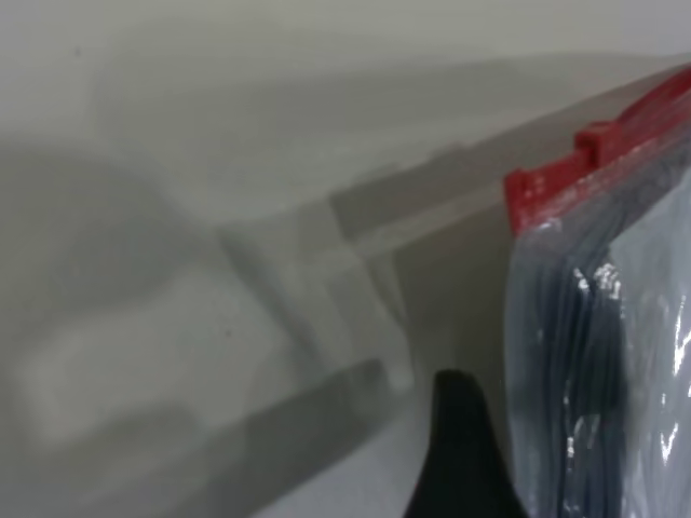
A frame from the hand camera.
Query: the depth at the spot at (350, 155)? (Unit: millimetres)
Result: I'd estimate 154 mm.
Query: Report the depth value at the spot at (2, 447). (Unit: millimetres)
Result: It's roughly 108 mm from the lens.
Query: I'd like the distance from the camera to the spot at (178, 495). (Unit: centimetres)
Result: Depth: 12.6 cm.
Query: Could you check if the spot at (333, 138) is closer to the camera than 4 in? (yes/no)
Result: No.
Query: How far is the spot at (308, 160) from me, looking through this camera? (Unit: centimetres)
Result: The spot at (308, 160) sits about 14.7 cm away.
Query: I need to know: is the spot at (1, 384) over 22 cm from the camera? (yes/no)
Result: No.
